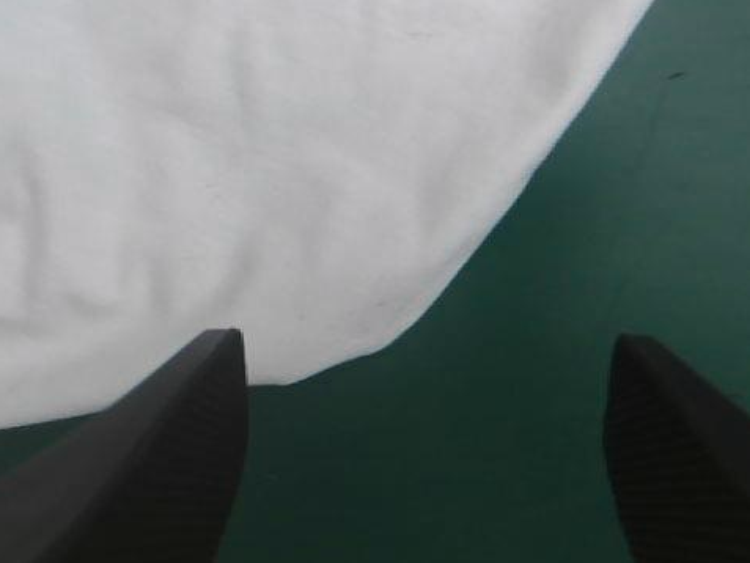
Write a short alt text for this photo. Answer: A close view from a gripper shows wrinkled white fabric lying on a dark green surface.
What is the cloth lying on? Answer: A green surface
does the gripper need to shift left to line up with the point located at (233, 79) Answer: yes
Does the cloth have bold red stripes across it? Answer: No, the cloth is plain white with no stripes.
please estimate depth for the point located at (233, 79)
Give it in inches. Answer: around 7.7 in
